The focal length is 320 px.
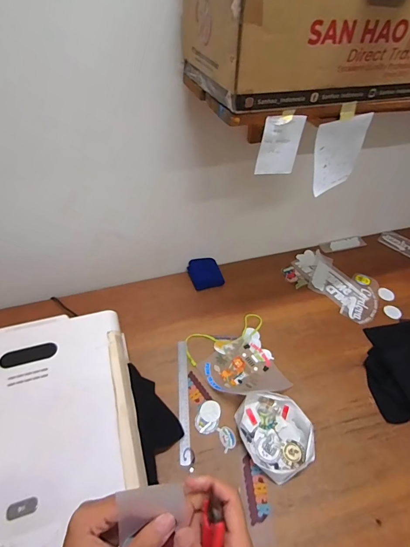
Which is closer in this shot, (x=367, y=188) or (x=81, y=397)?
(x=81, y=397)

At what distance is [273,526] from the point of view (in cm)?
68.7

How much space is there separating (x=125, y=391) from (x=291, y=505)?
44.5 centimetres

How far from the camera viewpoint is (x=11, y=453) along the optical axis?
60.9 cm

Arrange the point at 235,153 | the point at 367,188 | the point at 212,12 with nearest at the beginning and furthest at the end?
the point at 212,12, the point at 235,153, the point at 367,188

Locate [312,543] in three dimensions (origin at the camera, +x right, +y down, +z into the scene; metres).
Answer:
(0.224, 0.559, 0.668)

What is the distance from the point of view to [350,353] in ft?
3.21

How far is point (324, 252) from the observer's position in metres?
1.30

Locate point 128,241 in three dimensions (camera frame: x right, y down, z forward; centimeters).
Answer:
(-26.0, -11.0, 109.5)

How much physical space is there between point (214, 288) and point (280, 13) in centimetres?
81.5

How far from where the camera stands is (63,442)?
2.037ft

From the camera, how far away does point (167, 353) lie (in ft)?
3.15

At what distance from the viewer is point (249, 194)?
1088 millimetres

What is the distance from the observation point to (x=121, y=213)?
1.03 meters

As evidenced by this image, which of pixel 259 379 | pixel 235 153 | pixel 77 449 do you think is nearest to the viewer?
pixel 77 449

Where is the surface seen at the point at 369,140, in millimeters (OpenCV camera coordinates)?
(558, -453, 1096)

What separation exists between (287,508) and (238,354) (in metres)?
0.38

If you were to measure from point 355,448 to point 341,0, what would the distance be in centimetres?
91.4

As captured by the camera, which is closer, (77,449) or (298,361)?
(77,449)

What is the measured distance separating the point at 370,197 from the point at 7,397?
4.463ft

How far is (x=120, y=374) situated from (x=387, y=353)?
2.531 ft

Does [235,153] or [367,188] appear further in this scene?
[367,188]

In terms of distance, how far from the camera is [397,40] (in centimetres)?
52.7
